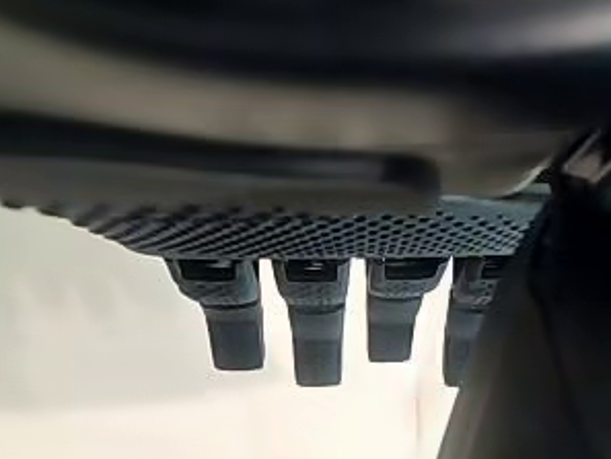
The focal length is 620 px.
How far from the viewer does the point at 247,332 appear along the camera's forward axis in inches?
6.93

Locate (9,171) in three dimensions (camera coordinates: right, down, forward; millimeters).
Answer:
(-30, -5, 69)

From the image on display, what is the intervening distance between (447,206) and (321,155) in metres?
0.030

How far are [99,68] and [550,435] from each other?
5.8cm

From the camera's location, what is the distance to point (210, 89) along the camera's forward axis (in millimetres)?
59

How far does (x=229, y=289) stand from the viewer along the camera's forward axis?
6.03 inches

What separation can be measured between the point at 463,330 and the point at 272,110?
0.355 feet

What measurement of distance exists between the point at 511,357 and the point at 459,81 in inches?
1.30

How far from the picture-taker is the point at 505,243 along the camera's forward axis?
107 millimetres

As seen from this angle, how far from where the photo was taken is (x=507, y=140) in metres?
0.063

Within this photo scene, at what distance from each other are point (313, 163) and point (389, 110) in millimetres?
12

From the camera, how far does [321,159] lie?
0.219 ft

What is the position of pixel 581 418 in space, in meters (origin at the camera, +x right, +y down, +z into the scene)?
(0.029, 0.020, 0.062)

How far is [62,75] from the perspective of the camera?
0.060m

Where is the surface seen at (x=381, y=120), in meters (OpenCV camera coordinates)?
(0.007, -0.010, 0.060)

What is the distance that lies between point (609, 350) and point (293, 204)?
1.63 inches

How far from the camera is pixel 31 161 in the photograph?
0.067m

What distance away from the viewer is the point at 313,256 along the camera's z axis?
0.118 metres
